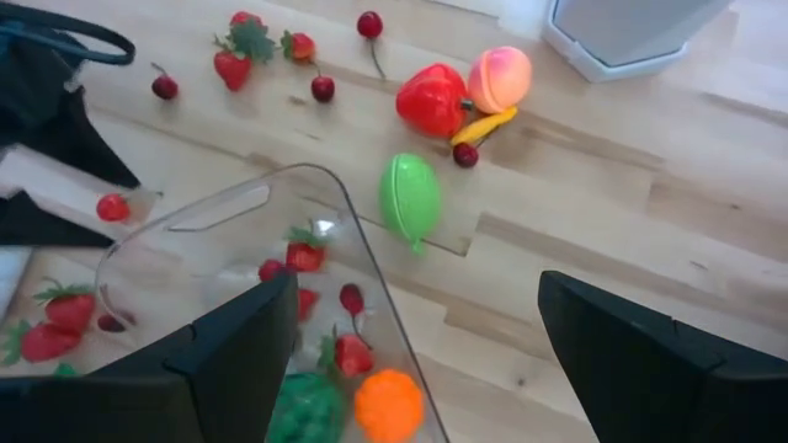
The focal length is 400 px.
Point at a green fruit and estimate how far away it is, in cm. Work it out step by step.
Location: (409, 182)
Endpoints: (410, 154), (410, 241)
Size in pixels = 241 - 154 = 87 px
True size: about 7.0 cm
Depth = focal length * true size / size in pixels = 400 * 7.0 / 87 = 32.2 cm
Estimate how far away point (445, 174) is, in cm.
36.0
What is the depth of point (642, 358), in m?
0.07
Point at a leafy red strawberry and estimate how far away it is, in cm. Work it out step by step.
Location: (69, 300)
Endpoints: (57, 324), (69, 285)
Size in pixels = sqrt((69 - 57)^2 + (324 - 285)^2) = 41 px
True size: about 3.5 cm
Depth = focal length * true size / size in pixels = 400 * 3.5 / 41 = 34.1 cm
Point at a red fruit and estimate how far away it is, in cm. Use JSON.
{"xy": [113, 209], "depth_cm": 35.6}
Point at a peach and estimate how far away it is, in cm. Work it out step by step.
Location: (499, 78)
Endpoints: (499, 47), (499, 111)
Size in pixels = 111 - 47 = 64 px
True size: about 5.3 cm
Depth = focal length * true size / size in pixels = 400 * 5.3 / 64 = 33.1 cm
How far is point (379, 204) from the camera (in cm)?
35.8
